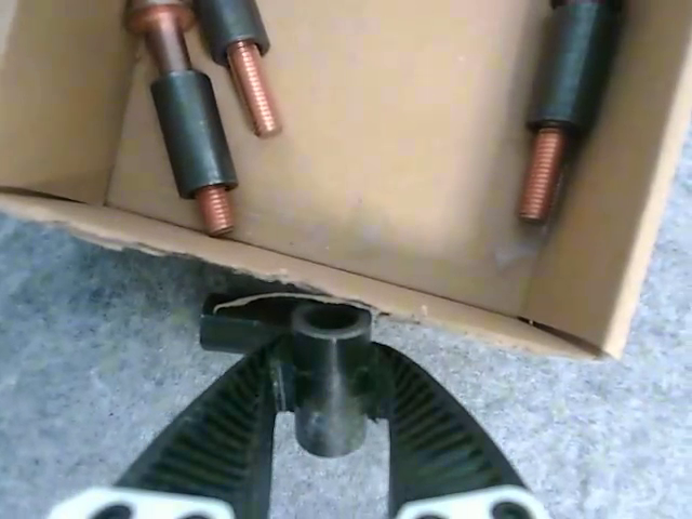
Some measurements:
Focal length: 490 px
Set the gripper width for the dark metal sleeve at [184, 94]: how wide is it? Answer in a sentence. The estimated width of the dark metal sleeve at [184, 94] is 1.8 centimeters.
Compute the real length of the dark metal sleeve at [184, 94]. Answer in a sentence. The longest visible dimension of the dark metal sleeve at [184, 94] is 3.4 centimeters.
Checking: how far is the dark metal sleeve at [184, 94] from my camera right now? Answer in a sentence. The camera depth at the dark metal sleeve at [184, 94] is 14.4 centimeters.
